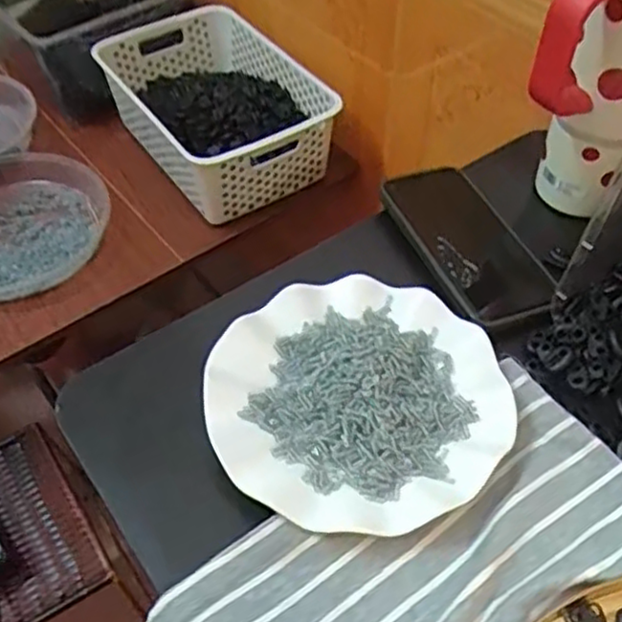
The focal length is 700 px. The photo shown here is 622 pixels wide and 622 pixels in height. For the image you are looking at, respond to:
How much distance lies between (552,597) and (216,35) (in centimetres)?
90.3

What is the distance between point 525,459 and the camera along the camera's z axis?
0.43 metres

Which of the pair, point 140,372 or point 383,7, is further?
point 383,7

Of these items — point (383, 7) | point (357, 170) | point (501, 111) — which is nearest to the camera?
point (501, 111)

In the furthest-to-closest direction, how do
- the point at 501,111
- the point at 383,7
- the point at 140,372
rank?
the point at 383,7 → the point at 501,111 → the point at 140,372

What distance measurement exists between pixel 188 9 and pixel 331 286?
706 millimetres

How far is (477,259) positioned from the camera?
651 mm

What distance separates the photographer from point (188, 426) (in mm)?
504

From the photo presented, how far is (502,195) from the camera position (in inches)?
24.19

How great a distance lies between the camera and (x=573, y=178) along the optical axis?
54.9 centimetres

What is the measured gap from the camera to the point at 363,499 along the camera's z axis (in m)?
0.40

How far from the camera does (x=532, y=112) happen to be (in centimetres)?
73.7

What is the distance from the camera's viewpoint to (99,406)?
1.556 ft

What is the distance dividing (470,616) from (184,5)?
0.92 meters

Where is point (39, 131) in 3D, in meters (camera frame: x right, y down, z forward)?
(-0.394, -0.260, 1.019)

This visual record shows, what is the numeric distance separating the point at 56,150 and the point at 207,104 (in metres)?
0.22

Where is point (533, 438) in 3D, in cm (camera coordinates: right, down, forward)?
(13.8, 7.9, 43.6)

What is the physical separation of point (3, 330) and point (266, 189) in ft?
1.15

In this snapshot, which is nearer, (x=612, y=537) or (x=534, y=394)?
(x=612, y=537)

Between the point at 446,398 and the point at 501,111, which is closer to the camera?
the point at 446,398

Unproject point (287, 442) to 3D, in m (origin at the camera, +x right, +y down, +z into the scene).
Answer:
(-0.014, 0.081, 0.429)

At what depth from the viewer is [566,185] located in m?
0.56

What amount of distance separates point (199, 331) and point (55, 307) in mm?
365
